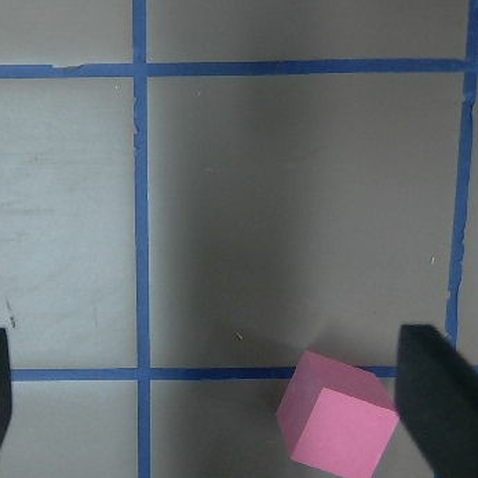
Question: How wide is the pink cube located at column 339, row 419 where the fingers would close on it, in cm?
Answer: 7.8 cm.

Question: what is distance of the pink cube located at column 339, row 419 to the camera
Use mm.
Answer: 441 mm.

